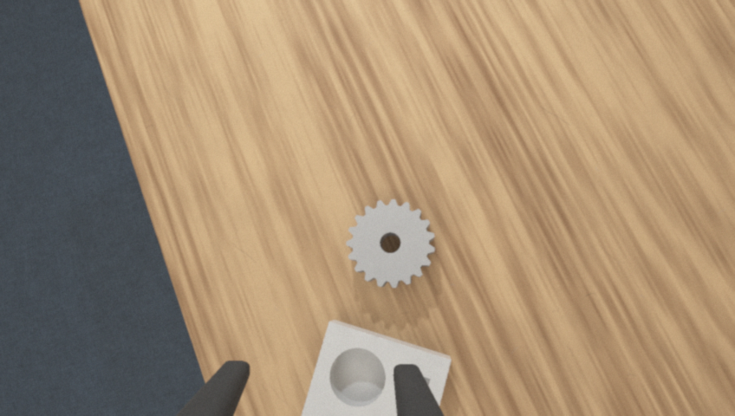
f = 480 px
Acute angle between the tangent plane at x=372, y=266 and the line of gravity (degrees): 90
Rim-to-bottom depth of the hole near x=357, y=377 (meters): 0.014
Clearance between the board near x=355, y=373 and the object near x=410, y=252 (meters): 0.031
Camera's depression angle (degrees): 78
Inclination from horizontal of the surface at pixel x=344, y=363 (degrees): 0
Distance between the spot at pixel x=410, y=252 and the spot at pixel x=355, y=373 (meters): 0.088
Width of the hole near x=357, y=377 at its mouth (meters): 0.035
